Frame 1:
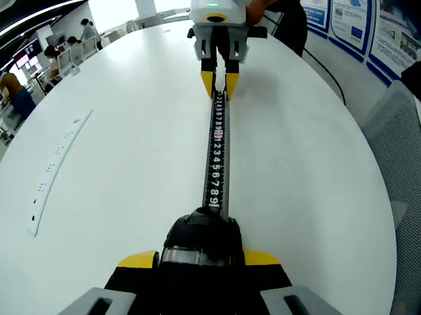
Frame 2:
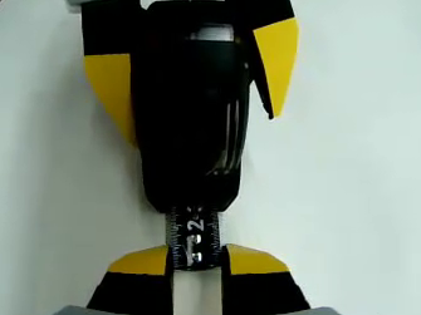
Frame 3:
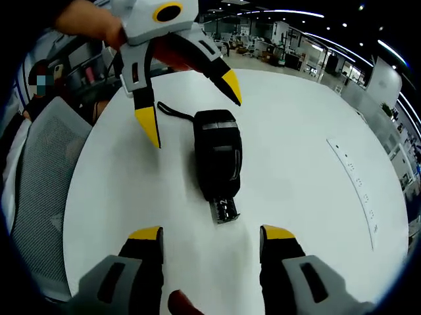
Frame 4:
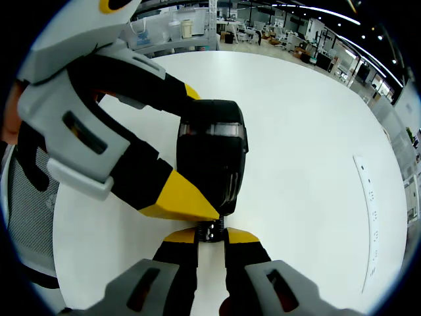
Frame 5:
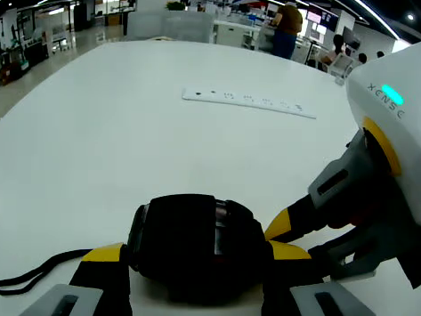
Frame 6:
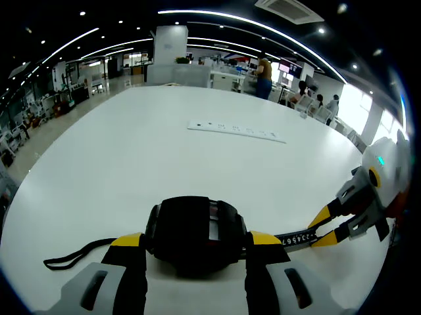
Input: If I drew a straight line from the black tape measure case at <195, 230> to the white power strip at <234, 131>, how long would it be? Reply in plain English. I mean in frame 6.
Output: distance from the black tape measure case at <195, 230> to the white power strip at <234, 131> is roughly 0.329 meters
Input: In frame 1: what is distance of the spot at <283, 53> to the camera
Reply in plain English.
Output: The spot at <283, 53> is at a depth of 0.462 meters.
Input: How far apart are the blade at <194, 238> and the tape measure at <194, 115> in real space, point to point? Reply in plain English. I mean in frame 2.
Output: Between the blade at <194, 238> and the tape measure at <194, 115>, the distance is 0.060 meters.
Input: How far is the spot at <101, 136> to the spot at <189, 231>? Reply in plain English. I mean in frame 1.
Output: The spot at <101, 136> and the spot at <189, 231> are 0.261 meters apart.
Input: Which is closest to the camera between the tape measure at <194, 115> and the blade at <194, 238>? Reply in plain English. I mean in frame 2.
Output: Looking at the tape measure at <194, 115> and the blade at <194, 238>, the camera sits closer to the tape measure.
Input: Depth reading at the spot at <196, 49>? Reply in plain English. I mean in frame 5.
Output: The distance between the lens and the spot at <196, 49> is 0.661 meters.
